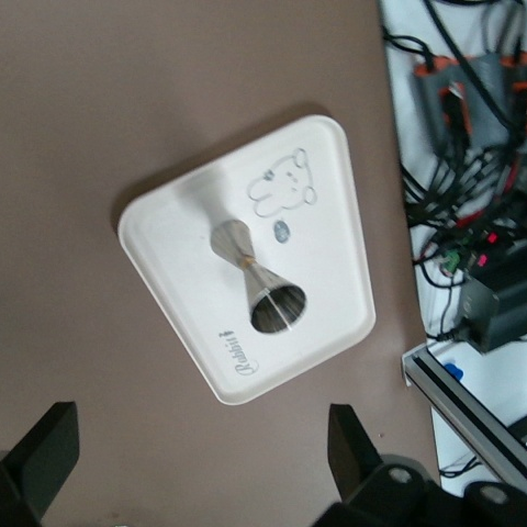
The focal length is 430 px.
- How far forward is the silver double-cone jigger seen at (276, 301), measured from the fingertips along where the gripper points? Tell me briefly.
- Around 15.7 cm to go.
- In the wrist image, what vertical offset does the silver double-cone jigger seen at (276, 301) have from the end effector's pointing axis? Tell me briefly.
- I'd say 2.4 cm up.
- gripper has to go right for the silver double-cone jigger seen at (276, 301)? (Y/N)
- Y
